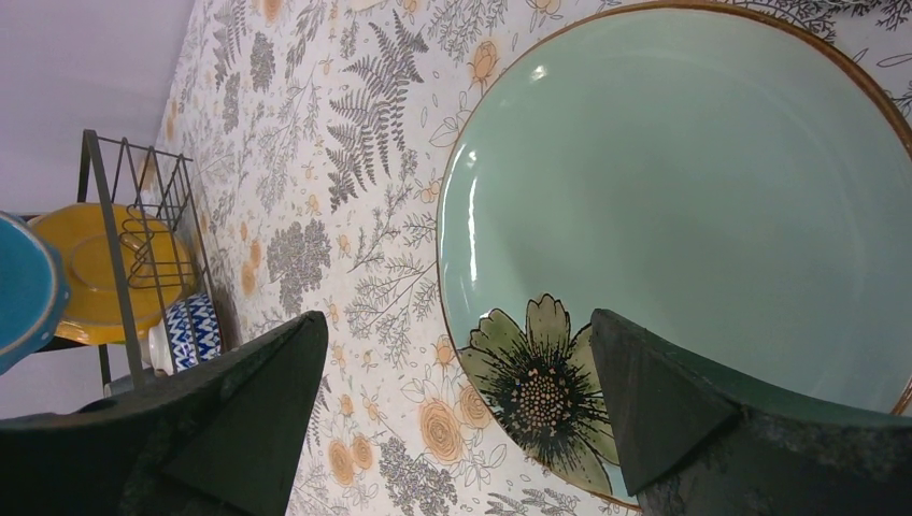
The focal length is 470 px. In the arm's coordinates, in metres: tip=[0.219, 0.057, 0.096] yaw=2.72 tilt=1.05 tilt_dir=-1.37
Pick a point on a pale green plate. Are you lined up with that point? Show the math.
Pale green plate: pixel (698, 195)
Where the gripper would land, going straight down: (602, 289)
Error right in the image: about 0.041 m
Error up in the image: about 0.041 m
Image right, in the arm's axes = (cos(yaw), sin(yaw)) = (cos(2.72), sin(2.72)) = (-0.912, 0.409)
Image up, in the arm's axes = (-sin(yaw), cos(yaw)) = (-0.409, -0.912)
Move = error right * image right + error up * image up = 0.041 * (-0.912, 0.409) + 0.041 * (-0.409, -0.912) = (-0.054, -0.021) m
Goal = tip + move = (0.219, 0.057) + (-0.054, -0.021) = (0.165, 0.036) m
Distance to move = sqrt((-0.054)^2 + (-0.021)^2) = 0.058 m
Lined up (within 0.02 m)? 0.058 >= 0.02, so no
